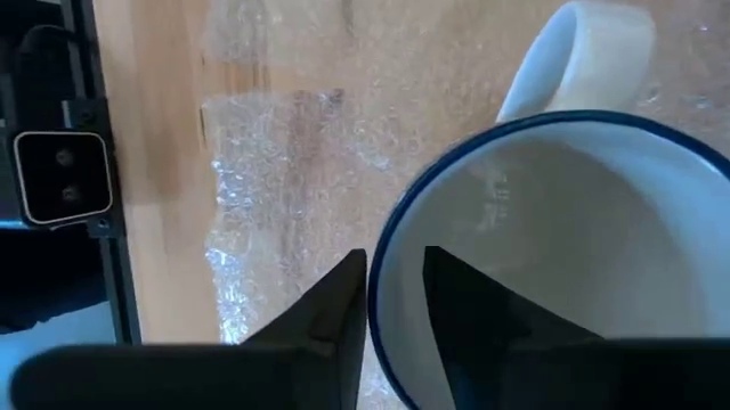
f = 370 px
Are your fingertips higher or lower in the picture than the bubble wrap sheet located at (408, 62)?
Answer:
lower
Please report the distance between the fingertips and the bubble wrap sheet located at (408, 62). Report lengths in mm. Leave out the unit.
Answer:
106
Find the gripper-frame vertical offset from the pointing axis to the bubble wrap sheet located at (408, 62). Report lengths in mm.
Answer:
up 58
